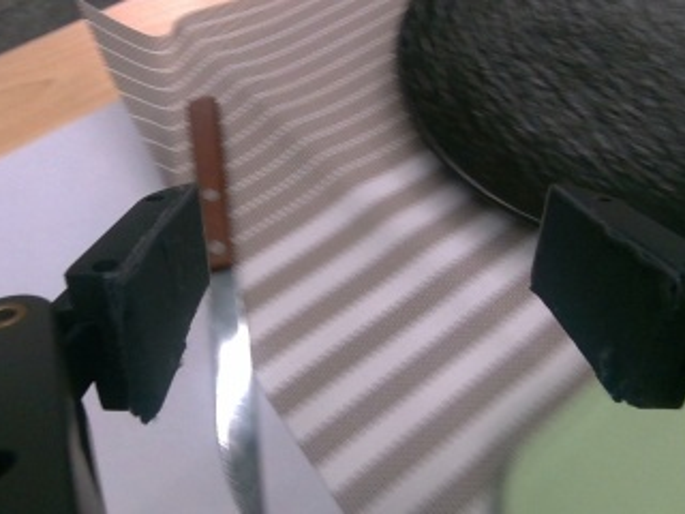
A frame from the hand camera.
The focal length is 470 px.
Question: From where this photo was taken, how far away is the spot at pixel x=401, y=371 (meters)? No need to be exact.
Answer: 0.19 m

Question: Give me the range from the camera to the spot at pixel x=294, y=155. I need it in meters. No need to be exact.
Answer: 0.23 m

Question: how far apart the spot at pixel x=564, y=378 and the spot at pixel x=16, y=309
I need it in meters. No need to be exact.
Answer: 0.19 m

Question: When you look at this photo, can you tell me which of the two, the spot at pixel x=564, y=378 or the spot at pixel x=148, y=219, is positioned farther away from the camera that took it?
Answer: the spot at pixel x=564, y=378

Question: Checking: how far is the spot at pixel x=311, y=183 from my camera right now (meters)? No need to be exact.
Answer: 0.23 m

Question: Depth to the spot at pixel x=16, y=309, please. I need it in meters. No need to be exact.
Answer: 0.07 m

